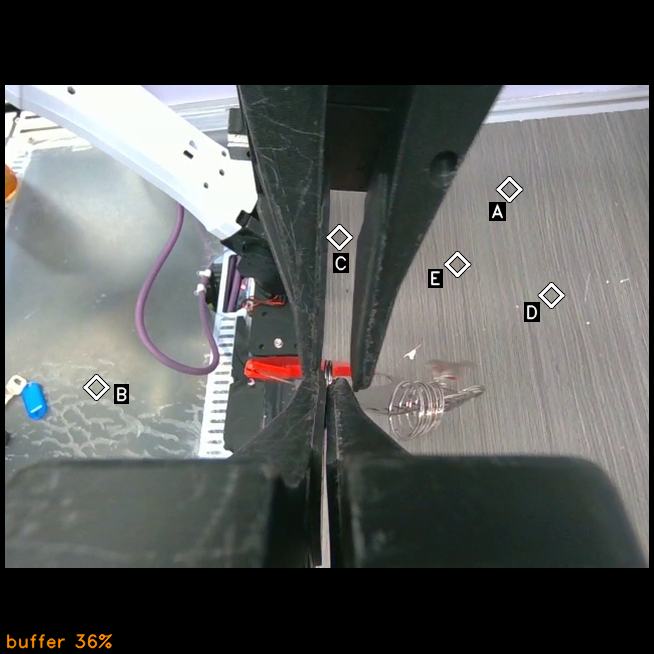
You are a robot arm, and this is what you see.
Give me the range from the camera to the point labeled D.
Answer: Approx. 470mm
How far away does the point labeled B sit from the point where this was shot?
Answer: Approx. 510mm
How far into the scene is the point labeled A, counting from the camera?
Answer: Approx. 530mm
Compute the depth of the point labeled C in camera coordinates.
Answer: Approx. 541mm
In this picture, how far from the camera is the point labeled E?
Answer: Approx. 502mm
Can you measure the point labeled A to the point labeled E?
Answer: Approx. 125mm
